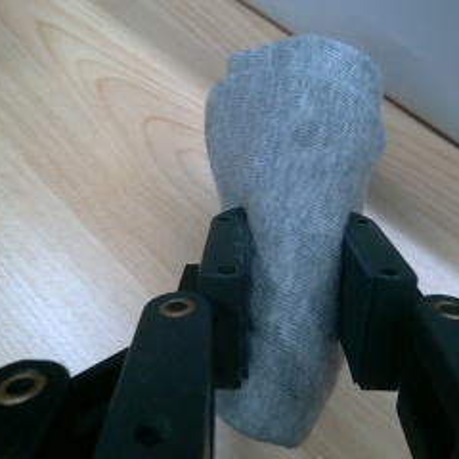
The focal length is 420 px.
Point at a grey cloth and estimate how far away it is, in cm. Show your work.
Location: (293, 127)
Edge pixels: (290, 39), (307, 435)
Apparent size = √((307 - 290)² + (435 - 39)²) = 396 px
Real size ≈ 8.3 cm
Distance from the camera = focal length · real size / apparent size = 420 · 8.3 / 396 = 8.8 cm
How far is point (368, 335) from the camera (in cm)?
7.6
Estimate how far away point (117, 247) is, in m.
0.154
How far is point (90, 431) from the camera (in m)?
0.061
